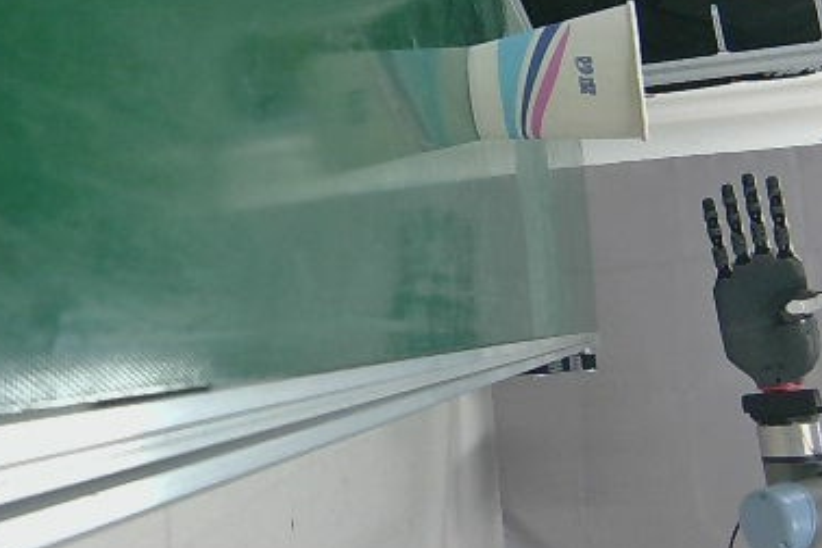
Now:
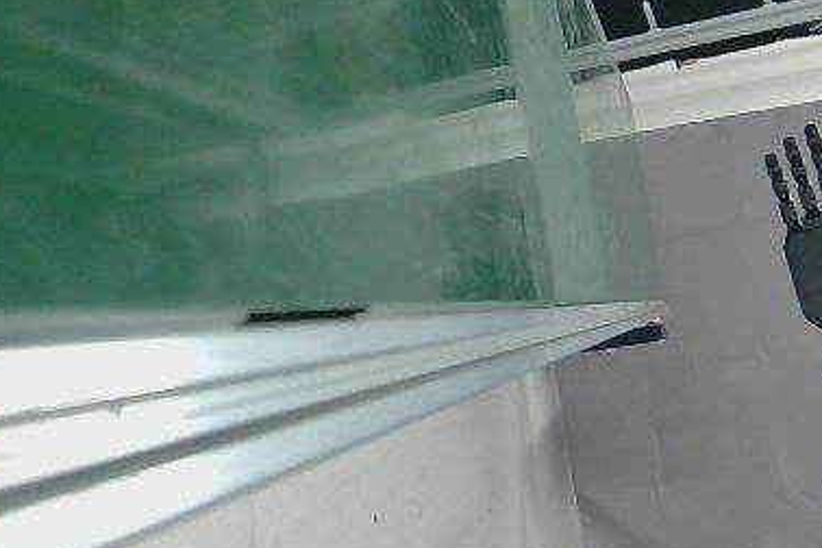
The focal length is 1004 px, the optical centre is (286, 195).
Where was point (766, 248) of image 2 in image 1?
[700, 288]
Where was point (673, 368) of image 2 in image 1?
[604, 395]
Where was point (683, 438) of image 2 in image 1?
[608, 463]
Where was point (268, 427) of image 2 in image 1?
[111, 486]
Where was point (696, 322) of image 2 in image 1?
[629, 353]
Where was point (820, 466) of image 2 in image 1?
[735, 499]
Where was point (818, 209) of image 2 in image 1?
[748, 256]
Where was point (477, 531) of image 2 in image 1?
[395, 541]
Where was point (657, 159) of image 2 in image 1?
[606, 193]
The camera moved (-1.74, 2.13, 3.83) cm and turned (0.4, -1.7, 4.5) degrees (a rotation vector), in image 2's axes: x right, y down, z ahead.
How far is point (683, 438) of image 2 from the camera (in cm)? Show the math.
Same point in image 1: (608, 463)
Lens distortion: small
Corrected for the turn = (608, 463) rotated by (-0.4, 1.7, -4.5) degrees = (662, 446)
Disparity in x = 662 - 683 = -21 px
Pixels from centre = 662 - 286 = 376 px
Depth = (focal length × move right - pixels from centre × move ahead) / disparity = (1004 × (-1.74) - 376 × 3.83) / (-21) = (-1746.96 - 1440.08) / (-21) = -3187.04 / (-21) = 151.8 cm
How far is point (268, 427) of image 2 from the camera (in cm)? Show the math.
Same point in image 1: (111, 486)
Lens distortion: small
Corrected for the turn = (111, 486) rotated by (-0.4, 1.7, -4.5) degrees = (165, 504)
Disparity in x = 165 - 268 = -103 px
Pixels from centre = 165 - 286 = -121 px
Depth = (focal length × move right - pixels from centre × move ahead) / disparity = (1004 × (-1.74) - (-121) × 3.83) / (-103) = (-1746.96 - (-463.43)) / (-103) = -1283.53 / (-103) = 12.5 cm
